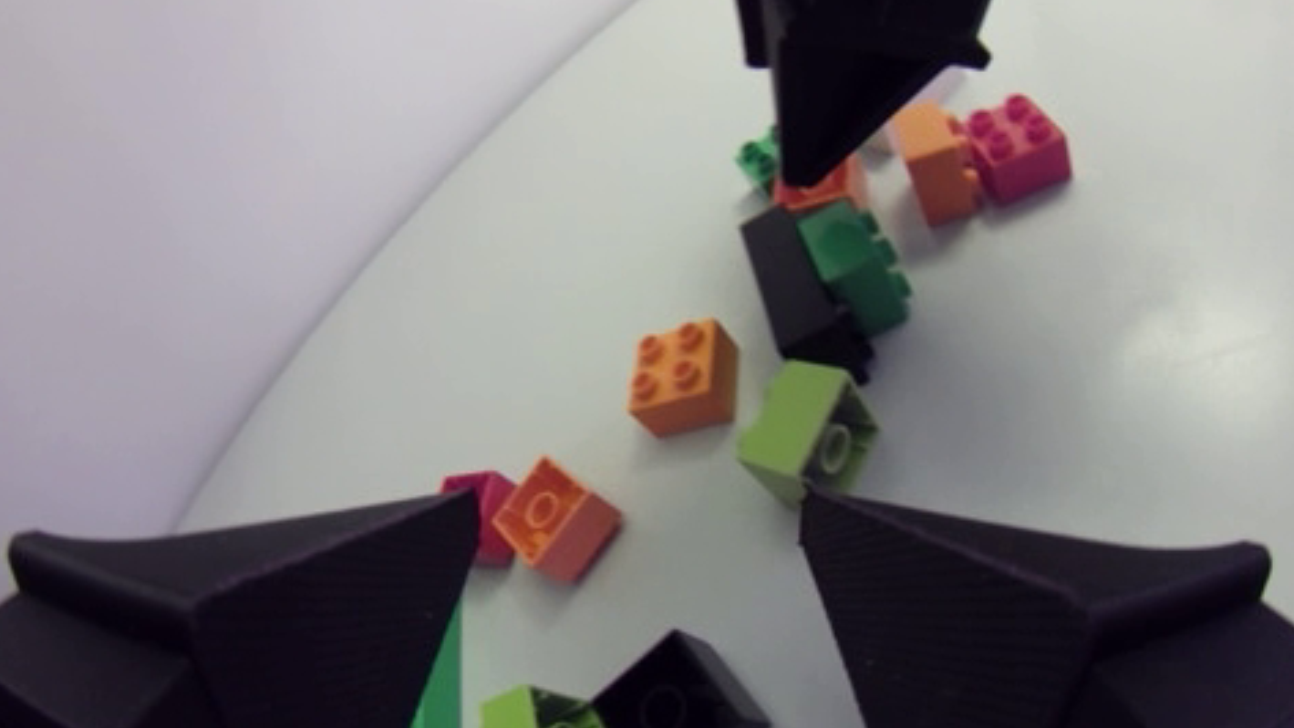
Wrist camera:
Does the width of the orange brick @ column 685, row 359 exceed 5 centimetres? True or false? false
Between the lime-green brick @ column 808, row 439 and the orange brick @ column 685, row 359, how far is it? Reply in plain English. Straight line: 6.6 centimetres.
